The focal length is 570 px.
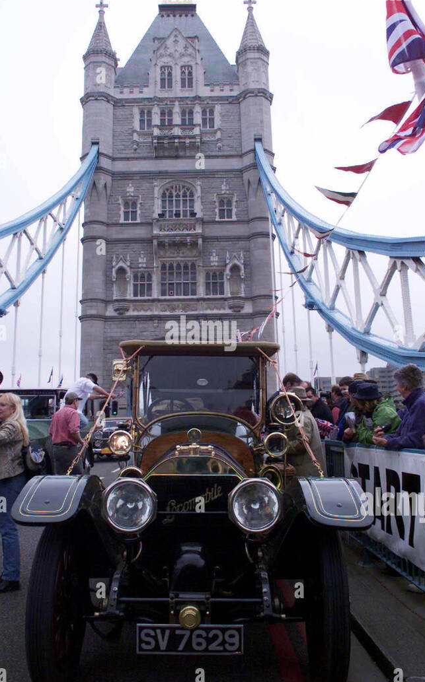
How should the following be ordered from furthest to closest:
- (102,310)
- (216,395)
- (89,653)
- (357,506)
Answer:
(102,310)
(216,395)
(89,653)
(357,506)

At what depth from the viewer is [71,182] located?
109 ft

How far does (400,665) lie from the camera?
2.76 meters

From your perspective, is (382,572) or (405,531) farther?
(382,572)

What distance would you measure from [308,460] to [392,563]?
1203 mm

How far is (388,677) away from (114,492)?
5.55 ft

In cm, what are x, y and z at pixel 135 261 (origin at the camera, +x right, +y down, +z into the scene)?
(-455, -464, 3339)

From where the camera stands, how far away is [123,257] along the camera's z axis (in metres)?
33.3

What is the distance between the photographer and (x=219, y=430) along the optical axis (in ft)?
12.1

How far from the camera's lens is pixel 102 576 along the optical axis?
295cm

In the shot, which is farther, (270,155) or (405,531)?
(270,155)

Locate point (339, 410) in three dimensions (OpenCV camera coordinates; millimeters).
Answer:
(1625, 901, 7266)

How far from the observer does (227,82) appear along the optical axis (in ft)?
124

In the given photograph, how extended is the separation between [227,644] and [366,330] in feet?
52.0

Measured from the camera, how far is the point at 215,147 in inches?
1424

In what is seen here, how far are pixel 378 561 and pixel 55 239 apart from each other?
101 feet

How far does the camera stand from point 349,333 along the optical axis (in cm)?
1902

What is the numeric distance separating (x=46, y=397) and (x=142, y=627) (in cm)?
989

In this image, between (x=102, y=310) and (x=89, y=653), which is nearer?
(x=89, y=653)

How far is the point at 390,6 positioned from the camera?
384cm

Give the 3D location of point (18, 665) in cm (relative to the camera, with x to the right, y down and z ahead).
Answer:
(-105, 175, 297)

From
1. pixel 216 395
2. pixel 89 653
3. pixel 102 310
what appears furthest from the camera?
pixel 102 310

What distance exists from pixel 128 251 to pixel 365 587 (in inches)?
1218
